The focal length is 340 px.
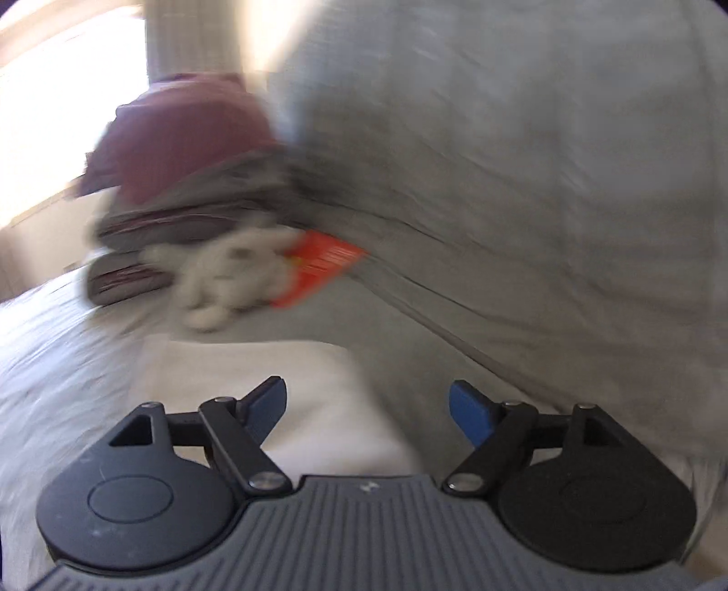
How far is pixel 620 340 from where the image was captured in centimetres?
21.8

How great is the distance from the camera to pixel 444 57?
369mm

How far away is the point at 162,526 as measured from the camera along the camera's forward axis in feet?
0.128

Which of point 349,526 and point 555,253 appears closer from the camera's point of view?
point 349,526

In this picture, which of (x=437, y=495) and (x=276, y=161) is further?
(x=276, y=161)

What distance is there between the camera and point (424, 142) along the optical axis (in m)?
0.450

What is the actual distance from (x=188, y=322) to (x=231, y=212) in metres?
0.320

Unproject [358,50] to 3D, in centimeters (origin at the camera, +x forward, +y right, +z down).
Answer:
(52.3, -1.6, -48.8)

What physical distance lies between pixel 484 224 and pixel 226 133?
0.477 metres

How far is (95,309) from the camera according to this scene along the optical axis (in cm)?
65.4

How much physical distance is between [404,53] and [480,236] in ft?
1.085

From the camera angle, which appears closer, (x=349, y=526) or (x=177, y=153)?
(x=349, y=526)

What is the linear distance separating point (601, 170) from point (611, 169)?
0.011 meters

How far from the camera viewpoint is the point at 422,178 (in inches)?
18.58

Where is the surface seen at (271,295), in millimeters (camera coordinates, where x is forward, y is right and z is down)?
(501, -144, -10)

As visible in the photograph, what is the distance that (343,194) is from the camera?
0.695m

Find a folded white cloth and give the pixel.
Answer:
(319, 410)

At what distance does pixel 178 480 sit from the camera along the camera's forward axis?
2.01 inches
